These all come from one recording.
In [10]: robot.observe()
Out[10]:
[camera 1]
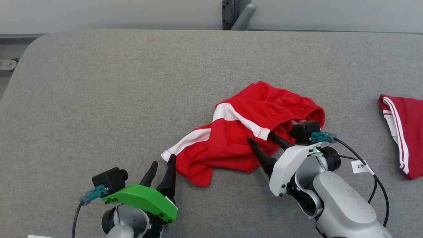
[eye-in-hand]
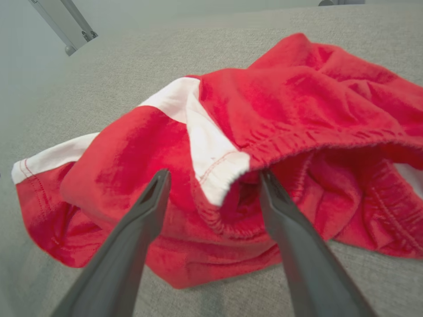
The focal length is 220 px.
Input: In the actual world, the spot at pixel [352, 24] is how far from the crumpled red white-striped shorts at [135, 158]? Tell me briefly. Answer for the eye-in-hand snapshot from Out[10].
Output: Straight line: 27 centimetres.
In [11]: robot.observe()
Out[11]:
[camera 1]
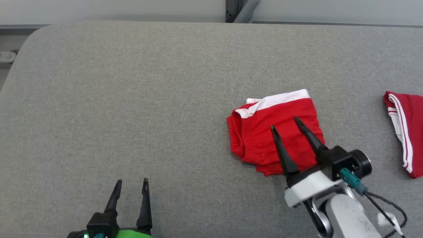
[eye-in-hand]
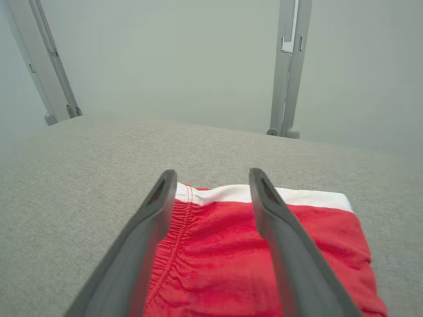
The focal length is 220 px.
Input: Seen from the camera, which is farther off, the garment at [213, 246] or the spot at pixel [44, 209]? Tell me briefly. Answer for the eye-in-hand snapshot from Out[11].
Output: The spot at pixel [44, 209], it's more distant.
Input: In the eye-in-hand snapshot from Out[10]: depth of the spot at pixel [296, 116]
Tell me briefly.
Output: I'd say 11 centimetres.
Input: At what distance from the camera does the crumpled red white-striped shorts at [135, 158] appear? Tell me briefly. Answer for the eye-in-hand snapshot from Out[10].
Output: It's 14 centimetres away.
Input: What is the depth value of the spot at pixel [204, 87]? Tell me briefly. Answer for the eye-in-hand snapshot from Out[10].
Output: Around 15 centimetres.
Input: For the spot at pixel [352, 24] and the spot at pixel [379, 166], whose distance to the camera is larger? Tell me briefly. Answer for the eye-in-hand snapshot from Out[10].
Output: The spot at pixel [352, 24] is further away.
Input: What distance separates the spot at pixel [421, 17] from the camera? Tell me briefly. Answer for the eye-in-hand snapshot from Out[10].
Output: 21 centimetres, roughly.
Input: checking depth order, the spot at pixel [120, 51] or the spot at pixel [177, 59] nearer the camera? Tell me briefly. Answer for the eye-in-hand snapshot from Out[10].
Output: The spot at pixel [177, 59] is closer.
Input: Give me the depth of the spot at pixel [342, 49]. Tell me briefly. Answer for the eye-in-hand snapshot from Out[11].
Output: It's roughly 54 centimetres from the lens.
